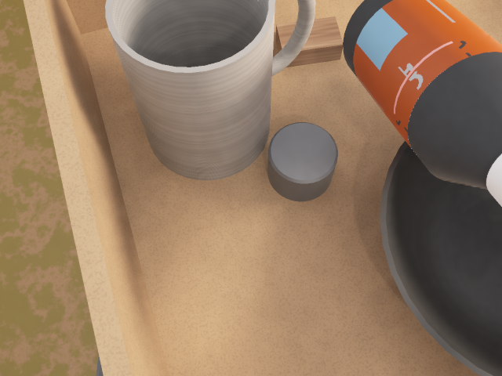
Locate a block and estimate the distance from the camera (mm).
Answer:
[317, 44], 377 mm

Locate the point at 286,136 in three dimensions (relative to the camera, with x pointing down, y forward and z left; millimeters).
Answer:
(-30, 334, -21)

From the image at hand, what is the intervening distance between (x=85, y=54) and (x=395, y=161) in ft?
0.736

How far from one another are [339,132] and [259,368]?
155 mm

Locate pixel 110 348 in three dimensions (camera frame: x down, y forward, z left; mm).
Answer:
(56, 199, 49)

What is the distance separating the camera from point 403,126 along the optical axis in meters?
0.244

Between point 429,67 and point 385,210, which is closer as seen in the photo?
point 429,67

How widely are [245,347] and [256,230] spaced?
68 millimetres

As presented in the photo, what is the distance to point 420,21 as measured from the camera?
0.250 metres

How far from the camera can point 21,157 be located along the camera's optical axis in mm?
1282

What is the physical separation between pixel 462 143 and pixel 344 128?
0.156 meters

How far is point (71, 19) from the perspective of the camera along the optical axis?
368 millimetres

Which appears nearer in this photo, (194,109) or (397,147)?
(194,109)

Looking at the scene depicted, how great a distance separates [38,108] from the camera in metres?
1.335

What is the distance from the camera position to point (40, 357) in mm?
1102

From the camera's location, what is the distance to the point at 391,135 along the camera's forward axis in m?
0.367

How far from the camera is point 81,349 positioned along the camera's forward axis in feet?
3.634

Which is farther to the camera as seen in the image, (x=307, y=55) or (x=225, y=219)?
(x=307, y=55)
